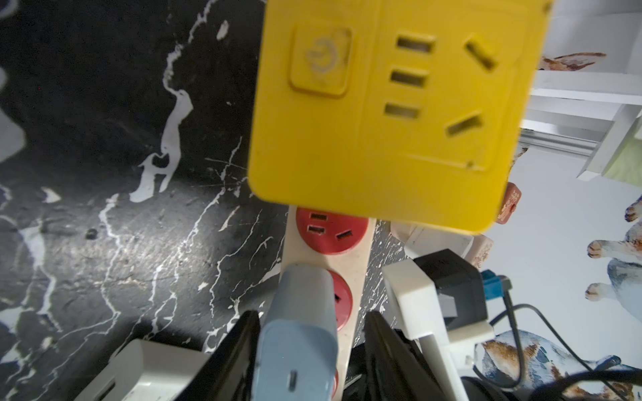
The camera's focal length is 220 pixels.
For alignment with the yellow adapter at column 381, row 104, how should the TCP move sideways and vertically in the tool frame (centimeters)?
right 1.6cm / up 8.2cm
Quick one: lateral offset from the jaws to the blue plug at column 296, row 347 (centimeters)?
left 0.6cm
How far away from the viewer does the blue plug at column 296, row 347 sit (centimeters)?
~7.1cm
